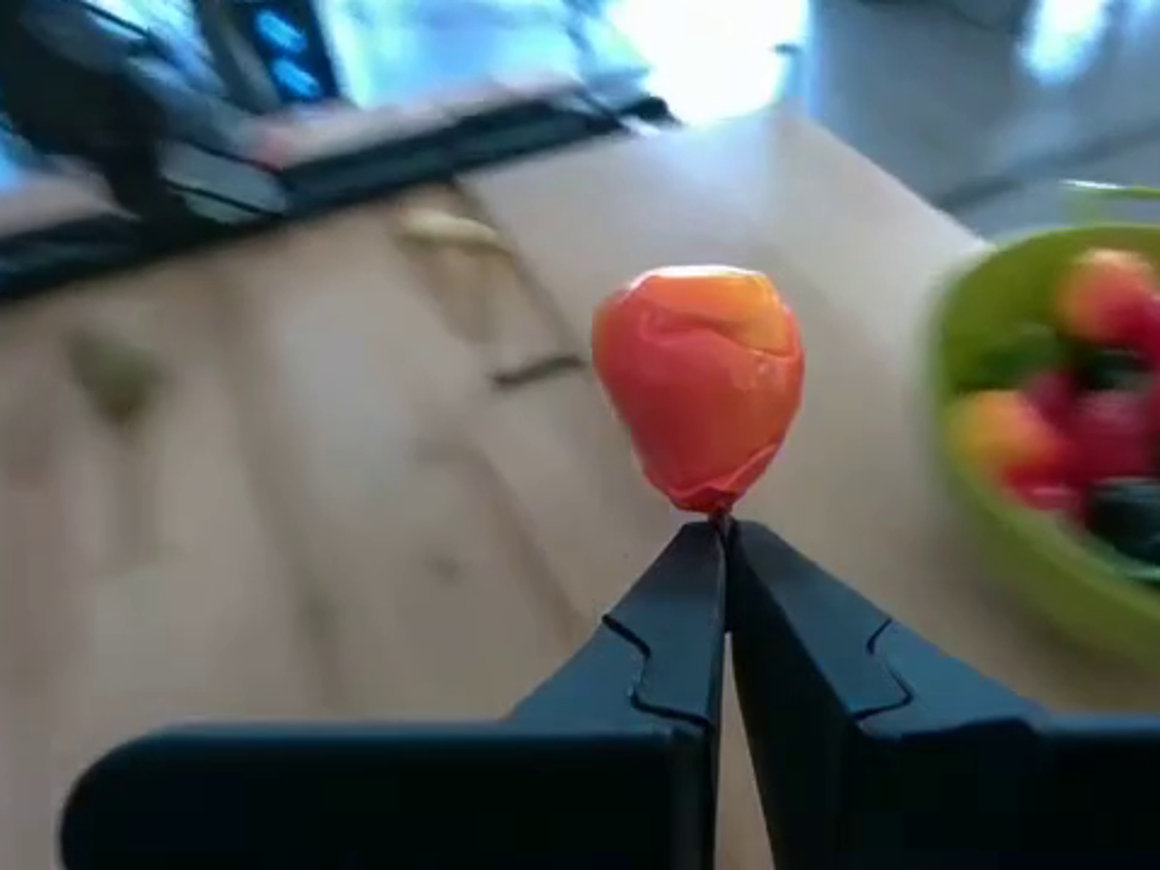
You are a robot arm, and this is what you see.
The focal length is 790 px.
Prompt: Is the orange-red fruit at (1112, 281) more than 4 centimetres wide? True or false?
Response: false

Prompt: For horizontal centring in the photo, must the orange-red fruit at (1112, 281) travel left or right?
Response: left

